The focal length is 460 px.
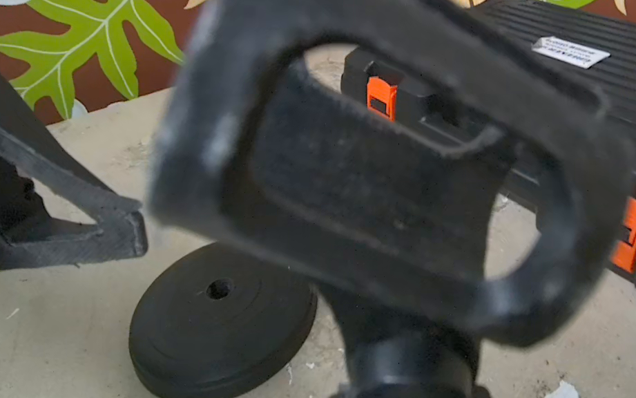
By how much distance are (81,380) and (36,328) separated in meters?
0.062

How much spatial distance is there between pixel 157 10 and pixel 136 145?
0.209m

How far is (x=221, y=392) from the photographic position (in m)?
0.279

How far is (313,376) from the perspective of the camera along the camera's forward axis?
28.3 cm

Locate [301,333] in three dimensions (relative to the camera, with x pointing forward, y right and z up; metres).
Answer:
(0.298, -0.007, -0.075)

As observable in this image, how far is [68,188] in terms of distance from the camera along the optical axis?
0.155 m

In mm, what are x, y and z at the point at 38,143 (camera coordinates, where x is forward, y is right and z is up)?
(159, -84, 17)

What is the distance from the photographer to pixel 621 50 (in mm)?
378

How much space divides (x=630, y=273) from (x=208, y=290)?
27.3cm

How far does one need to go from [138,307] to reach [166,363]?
53mm

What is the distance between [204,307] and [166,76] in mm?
457

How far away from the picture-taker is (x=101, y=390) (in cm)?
30.4

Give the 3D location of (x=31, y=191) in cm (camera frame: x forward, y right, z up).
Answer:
(19.0, -10.1, 0.4)

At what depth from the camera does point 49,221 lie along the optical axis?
18.9 cm

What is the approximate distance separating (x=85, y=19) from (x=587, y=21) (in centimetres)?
58.5

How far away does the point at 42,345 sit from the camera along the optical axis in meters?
0.340

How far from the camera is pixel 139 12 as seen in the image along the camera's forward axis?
62.7cm

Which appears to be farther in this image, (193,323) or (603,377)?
(193,323)

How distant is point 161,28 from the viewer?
25.51 inches
